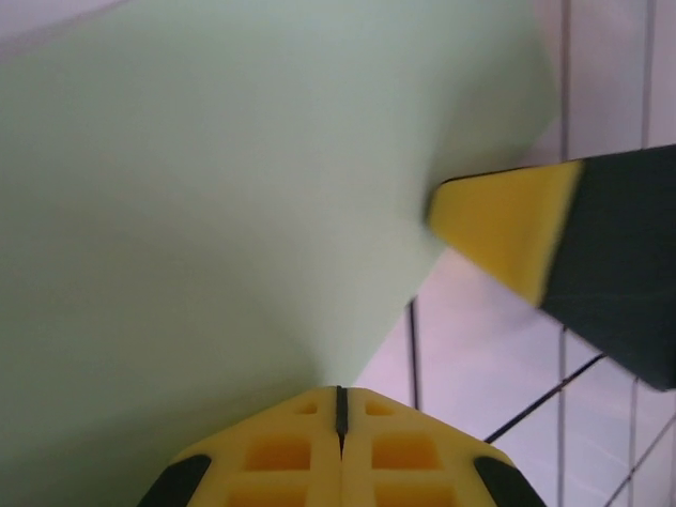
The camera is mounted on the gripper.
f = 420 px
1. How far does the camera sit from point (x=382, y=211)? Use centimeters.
In camera coordinates, point (x=382, y=211) has a depth of 11.6 centimeters.
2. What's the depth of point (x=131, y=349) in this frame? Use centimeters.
Seen from the camera, point (x=131, y=349) lies at a depth of 7.9 centimeters.
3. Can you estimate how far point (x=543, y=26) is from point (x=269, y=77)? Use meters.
Point (x=543, y=26) lies at a distance from point (x=269, y=77) of about 0.126 meters.
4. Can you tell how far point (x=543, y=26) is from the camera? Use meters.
Along the camera's viewing axis, point (x=543, y=26) is 0.161 meters out.
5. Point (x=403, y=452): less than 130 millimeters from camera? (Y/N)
Y
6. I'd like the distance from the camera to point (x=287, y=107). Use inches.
Looking through the camera, point (x=287, y=107) is about 3.8 inches away.
